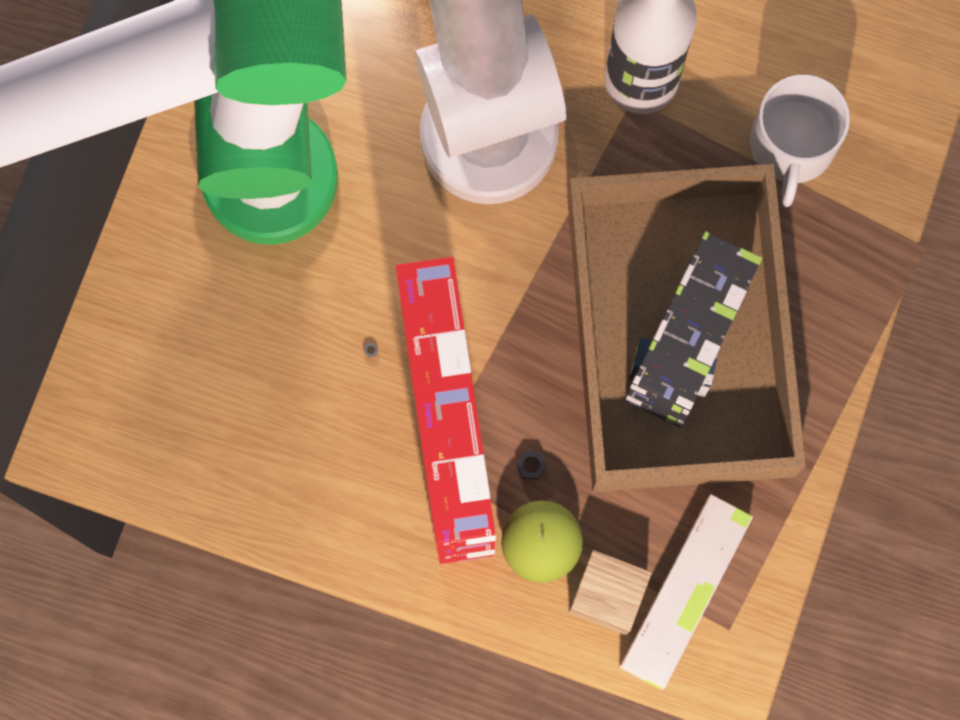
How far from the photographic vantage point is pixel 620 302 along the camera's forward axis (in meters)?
2.165

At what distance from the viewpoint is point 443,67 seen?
198.8cm

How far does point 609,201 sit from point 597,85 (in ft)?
0.421

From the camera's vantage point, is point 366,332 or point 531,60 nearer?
point 531,60

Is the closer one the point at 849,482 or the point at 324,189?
the point at 324,189

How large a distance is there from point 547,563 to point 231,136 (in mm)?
500

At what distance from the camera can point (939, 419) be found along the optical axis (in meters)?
2.819

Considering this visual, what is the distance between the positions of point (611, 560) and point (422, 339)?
289 millimetres

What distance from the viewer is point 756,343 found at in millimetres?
2157

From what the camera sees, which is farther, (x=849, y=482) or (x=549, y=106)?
(x=849, y=482)

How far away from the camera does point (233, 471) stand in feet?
7.006

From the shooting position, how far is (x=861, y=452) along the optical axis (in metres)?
2.811

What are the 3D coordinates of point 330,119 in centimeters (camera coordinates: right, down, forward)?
(-15.3, -24.6, 220.7)

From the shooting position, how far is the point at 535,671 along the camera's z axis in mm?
2755

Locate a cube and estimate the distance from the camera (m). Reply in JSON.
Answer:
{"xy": [610, 592], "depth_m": 2.052}

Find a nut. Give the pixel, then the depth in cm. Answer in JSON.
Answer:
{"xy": [528, 456], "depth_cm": 212.3}

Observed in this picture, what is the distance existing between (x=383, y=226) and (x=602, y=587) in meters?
0.432

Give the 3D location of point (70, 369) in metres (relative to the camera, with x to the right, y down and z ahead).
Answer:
(-0.409, 0.009, 2.155)

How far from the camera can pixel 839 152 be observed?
220.0 cm
